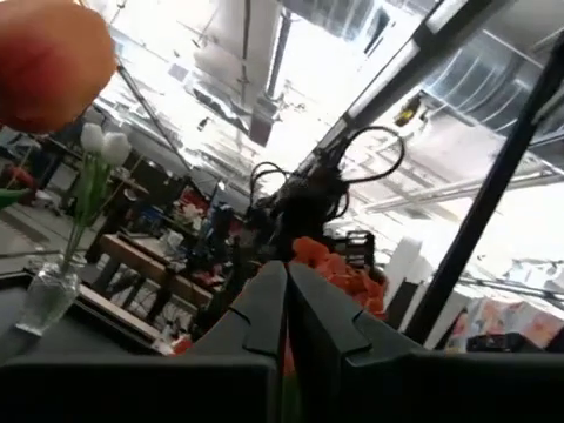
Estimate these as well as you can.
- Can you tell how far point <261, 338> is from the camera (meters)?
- Roughly 0.06 m.
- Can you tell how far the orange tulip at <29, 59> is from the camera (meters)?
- Roughly 0.10 m.
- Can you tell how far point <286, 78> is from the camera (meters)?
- Roughly 4.47 m.
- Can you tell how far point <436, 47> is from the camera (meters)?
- Roughly 1.80 m.
